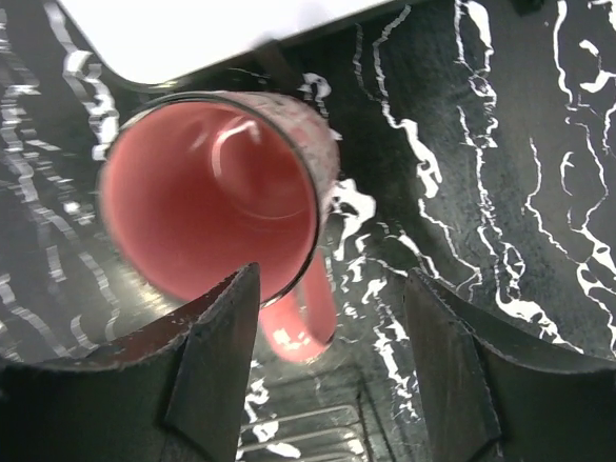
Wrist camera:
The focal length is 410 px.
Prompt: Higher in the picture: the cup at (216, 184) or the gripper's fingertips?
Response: the cup at (216, 184)

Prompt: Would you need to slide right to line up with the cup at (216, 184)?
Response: no

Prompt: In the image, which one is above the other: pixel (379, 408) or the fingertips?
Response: the fingertips

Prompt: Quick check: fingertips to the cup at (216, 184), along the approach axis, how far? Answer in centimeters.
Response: 10.3 centimeters

